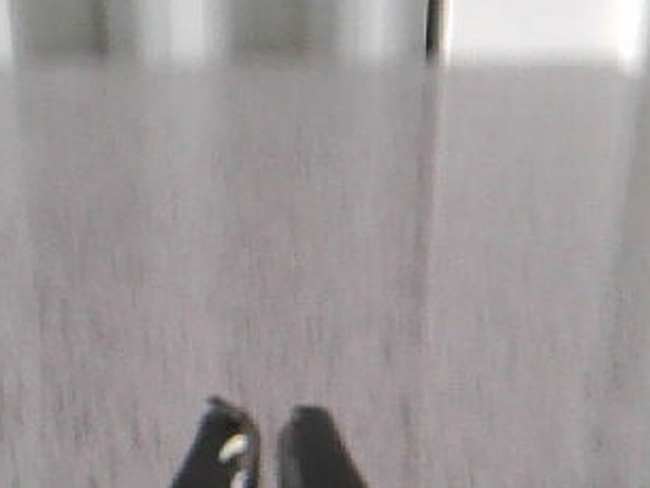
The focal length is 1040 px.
What is the true 3D distance from pixel column 207, row 231 to pixel column 367, row 39? [cm] A rough figure will do. Answer in a sentence.
Answer: Going straight from pixel column 207, row 231 to pixel column 367, row 39 covers 30 cm.
I'd like to know which is nearer the camera: pixel column 386, row 267 or pixel column 367, row 39. Answer in a sentence.
Answer: Measured from the camera, the closer of pixel column 386, row 267 and pixel column 367, row 39 is pixel column 386, row 267.
Which sits in front relative to the camera, pixel column 207, row 231 or pixel column 348, row 395? Answer in a sentence.
Answer: When pixel column 207, row 231 and pixel column 348, row 395 are compared by distance to the camera, the closer is pixel column 348, row 395.
How much distance separates the camera from pixel column 531, row 431? [cm] A rough figure will do. Answer in a sentence.
Answer: Pixel column 531, row 431 appears at a camera distance of 32 cm.
Estimate depth: pixel column 393, row 437. [cm] A rough figure will do. Answer in a sentence.
Answer: The distance from the camera to pixel column 393, row 437 is 31 cm.
Tell me how far into the scene pixel column 212, row 399 sits, measured from the camera. [cm] A rough figure will do. Answer in a sentence.
Answer: The camera sees pixel column 212, row 399 at a depth of 31 cm.
